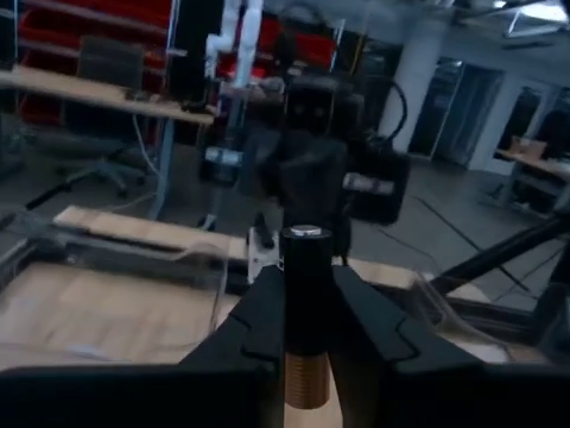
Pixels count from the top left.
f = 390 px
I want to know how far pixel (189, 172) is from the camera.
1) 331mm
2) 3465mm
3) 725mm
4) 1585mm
2)
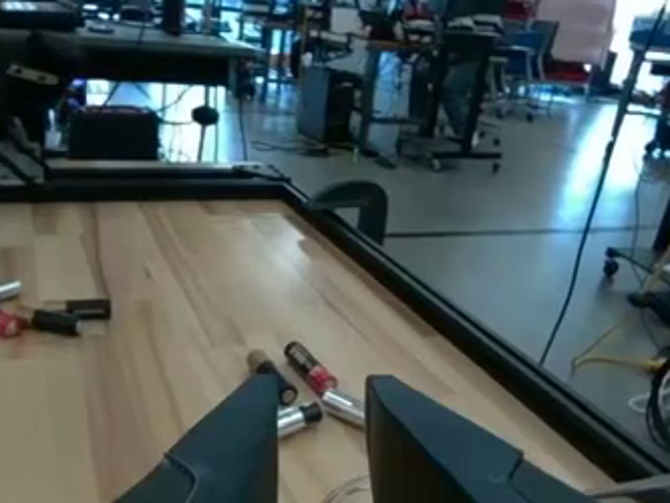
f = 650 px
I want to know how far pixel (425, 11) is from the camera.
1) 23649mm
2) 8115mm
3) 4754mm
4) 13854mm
3)
